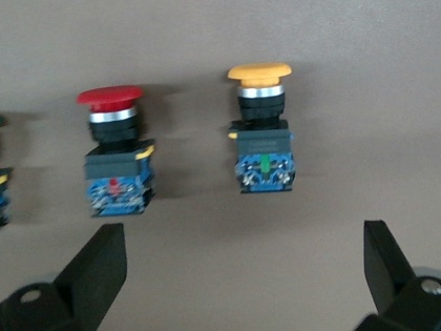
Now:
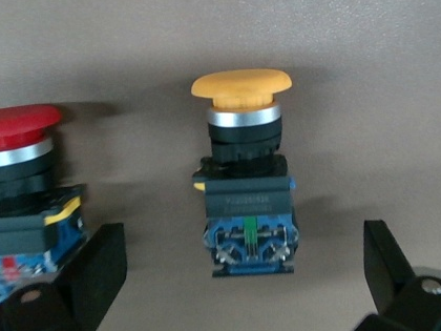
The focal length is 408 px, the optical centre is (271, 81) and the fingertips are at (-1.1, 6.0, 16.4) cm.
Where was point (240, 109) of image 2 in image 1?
[259, 86]
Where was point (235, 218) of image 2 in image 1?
[255, 155]
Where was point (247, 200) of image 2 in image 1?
[263, 144]
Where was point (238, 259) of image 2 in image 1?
[257, 182]
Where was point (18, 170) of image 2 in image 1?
[118, 125]
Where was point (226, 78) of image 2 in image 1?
[249, 67]
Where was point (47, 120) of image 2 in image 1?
[135, 94]
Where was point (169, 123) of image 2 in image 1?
[211, 98]
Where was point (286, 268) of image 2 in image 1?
[287, 188]
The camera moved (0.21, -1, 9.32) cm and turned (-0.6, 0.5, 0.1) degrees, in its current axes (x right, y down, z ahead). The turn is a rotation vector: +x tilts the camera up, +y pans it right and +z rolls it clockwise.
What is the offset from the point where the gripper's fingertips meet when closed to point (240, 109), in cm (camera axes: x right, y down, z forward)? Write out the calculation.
Match in image 1: (259, 86)
Lens distortion: small
With the camera's turn undone = (259, 86) rotated by (0.6, -0.5, -0.1) degrees = (255, 82)
Parallax in y = 82 - 109 = -27 px
Pixels from centre = 82 - 81 = 1 px
Depth = (focal length × move down - pixels from centre × move ahead) / parallax = (408 × (-1) - 1 × 9.32) / (-27) = (-408 - 9.32) / (-27) = -417.32 / (-27) = 15.5 cm
Right of the camera = (x - centre x) × depth / focal length = (240 - 271) × 15.5 / 408 = -1.2 cm
Down from the camera = (y - centre y) × depth / focal length = (109 - 81) × 15.5 / 408 = 1.1 cm
From the fingertips = (right, down, depth) - fingertips = (-1.2, 1.1, 15.5) - (-1.1, 6.0, 16.4) = (-0.1, -4.9, -0.9) cm
Between the fingers? no
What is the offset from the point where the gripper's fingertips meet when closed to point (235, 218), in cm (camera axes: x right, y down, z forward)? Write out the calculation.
Match in image 1: (255, 155)
Lens distortion: small
With the camera's turn undone = (255, 155) rotated by (0.6, -0.5, -0.1) degrees = (252, 151)
Parallax in y = 151 - 218 = -67 px
Pixels from centre = 151 - 81 = 70 px
Depth = (focal length × move down - pixels from centre × move ahead) / parallax = (408 × (-1) - 70 × 9.32) / (-67) = (-408 - 652.4) / (-67) = -1060.4 / (-67) = 15.8 cm
Right of the camera = (x - centre x) × depth / focal length = (235 - 271) × 15.8 / 408 = -1.4 cm
Down from the camera = (y - centre y) × depth / focal length = (218 - 81) × 15.8 / 408 = 5.3 cm
From the fingertips = (right, down, depth) - fingertips = (-1.4, 5.3, 15.8) - (-1.1, 6.0, 16.4) = (-0.3, -0.7, -0.6) cm
Between the fingers? yes
